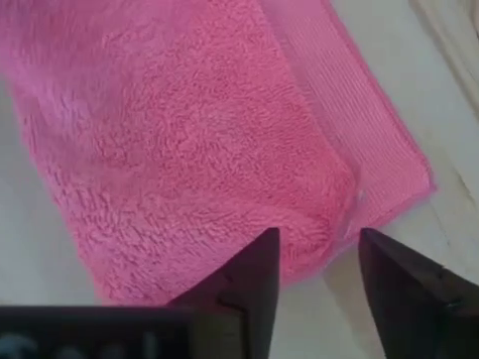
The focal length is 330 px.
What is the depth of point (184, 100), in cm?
16.4
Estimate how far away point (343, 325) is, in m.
0.160
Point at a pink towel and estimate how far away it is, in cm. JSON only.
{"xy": [188, 131], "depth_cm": 16.2}
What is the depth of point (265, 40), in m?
0.169
